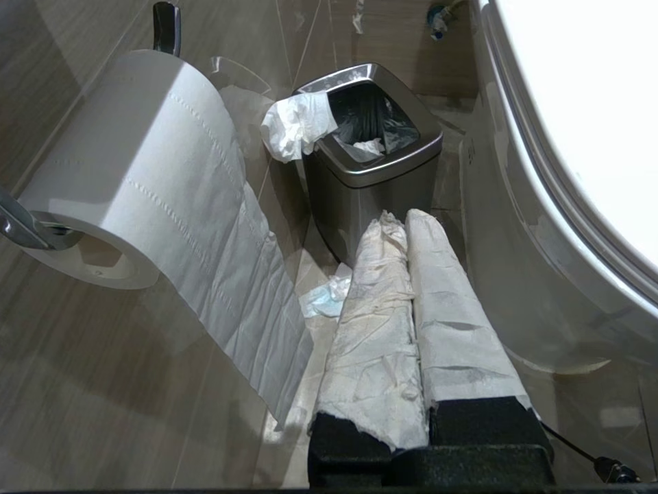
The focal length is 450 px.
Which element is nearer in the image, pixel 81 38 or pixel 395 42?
pixel 81 38

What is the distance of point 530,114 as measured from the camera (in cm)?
43.0

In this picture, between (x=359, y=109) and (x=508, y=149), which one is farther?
(x=359, y=109)

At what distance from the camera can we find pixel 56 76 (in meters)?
0.25

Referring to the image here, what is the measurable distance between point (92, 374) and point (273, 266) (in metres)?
0.14

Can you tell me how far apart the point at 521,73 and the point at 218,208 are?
1.257ft

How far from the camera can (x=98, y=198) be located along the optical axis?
16.0 centimetres

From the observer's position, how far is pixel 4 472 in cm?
24.5

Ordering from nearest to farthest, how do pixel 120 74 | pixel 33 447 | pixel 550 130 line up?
pixel 120 74
pixel 33 447
pixel 550 130

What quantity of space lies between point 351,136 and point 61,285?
0.61 metres

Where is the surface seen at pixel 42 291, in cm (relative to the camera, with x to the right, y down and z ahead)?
(-16.2, 2.5, 26.1)

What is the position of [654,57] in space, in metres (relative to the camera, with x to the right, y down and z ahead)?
(0.346, -0.201, 0.444)

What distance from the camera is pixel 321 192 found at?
0.71 m

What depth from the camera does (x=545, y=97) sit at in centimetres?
43.0

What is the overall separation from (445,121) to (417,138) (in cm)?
46.5

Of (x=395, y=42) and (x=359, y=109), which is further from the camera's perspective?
(x=395, y=42)

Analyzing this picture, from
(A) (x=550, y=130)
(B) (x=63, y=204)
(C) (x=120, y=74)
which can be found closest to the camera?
(B) (x=63, y=204)

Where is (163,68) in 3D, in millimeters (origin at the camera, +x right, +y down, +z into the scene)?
(-73, -79, 203)

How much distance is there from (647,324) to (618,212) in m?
0.10

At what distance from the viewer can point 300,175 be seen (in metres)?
0.81

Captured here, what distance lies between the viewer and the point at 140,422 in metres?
0.37

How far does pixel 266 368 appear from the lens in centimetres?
34.8

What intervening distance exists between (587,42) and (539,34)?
54 millimetres
